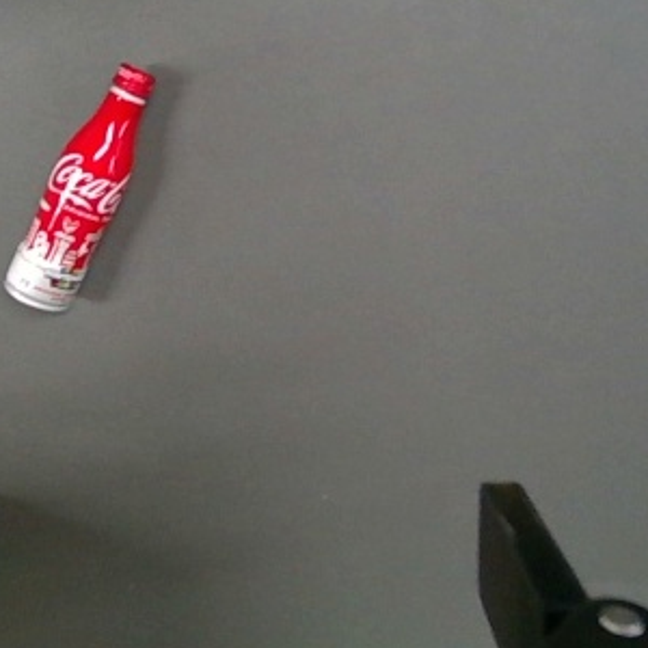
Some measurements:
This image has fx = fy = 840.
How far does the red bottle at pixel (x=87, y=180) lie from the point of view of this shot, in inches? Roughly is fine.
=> Its depth is about 24 inches.
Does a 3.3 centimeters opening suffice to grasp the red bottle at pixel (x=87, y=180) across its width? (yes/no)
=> No.
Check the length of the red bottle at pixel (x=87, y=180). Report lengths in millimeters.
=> Looks like 192 millimeters.
